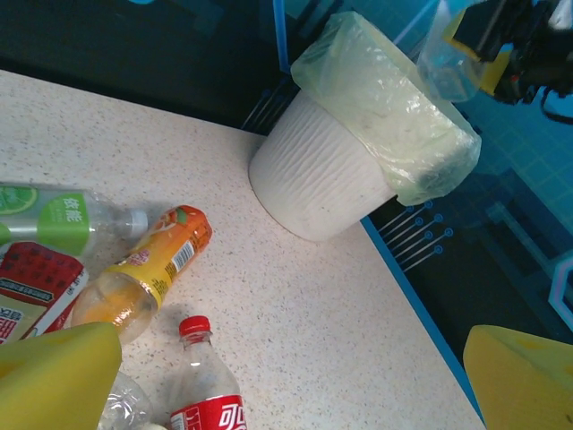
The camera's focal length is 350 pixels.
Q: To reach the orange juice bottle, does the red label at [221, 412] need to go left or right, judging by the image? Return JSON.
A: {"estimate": "left"}
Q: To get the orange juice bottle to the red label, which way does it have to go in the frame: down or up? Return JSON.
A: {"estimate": "down"}
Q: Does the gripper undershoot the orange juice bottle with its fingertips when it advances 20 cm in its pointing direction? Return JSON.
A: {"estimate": false}
